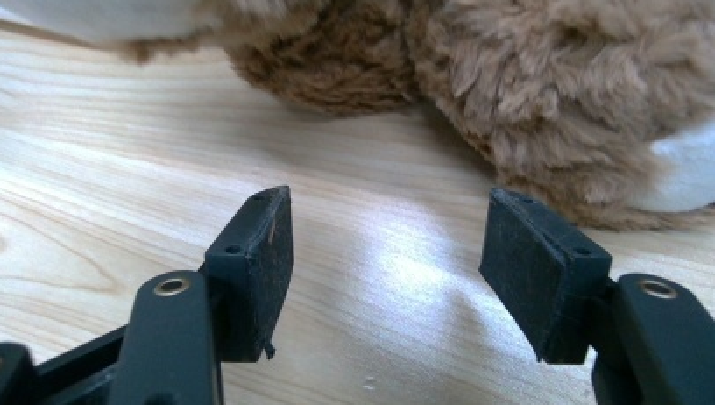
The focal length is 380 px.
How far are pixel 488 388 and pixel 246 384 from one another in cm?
6.6

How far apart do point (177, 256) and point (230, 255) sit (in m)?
0.071

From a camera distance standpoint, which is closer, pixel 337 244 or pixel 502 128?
pixel 502 128

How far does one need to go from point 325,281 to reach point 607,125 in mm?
86

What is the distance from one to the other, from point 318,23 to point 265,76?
0.029 metres

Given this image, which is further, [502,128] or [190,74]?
[190,74]

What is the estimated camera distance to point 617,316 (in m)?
0.062

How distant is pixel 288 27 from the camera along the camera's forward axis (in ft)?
0.279

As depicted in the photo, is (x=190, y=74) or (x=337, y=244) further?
(x=190, y=74)

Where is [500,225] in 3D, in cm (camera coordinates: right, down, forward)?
(3.4, 0.5, 9.0)

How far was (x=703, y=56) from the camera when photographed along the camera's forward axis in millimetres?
78

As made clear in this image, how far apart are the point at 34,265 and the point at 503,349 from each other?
153 millimetres

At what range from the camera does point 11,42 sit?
0.202 metres

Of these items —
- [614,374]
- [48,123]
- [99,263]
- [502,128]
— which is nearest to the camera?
[614,374]

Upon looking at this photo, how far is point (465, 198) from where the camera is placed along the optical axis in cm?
13.5

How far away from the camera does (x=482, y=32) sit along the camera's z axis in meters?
0.102

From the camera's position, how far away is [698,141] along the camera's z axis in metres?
0.085

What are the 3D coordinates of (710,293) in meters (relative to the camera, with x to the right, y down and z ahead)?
(0.106, 0.027, 0.114)

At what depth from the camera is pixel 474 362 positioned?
0.345ft

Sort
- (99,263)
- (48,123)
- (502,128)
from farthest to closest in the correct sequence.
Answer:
(48,123), (99,263), (502,128)

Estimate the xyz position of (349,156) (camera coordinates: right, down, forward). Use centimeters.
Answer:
(-0.3, -1.8, 14.8)

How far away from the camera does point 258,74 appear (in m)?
0.134

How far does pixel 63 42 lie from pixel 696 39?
0.261 m
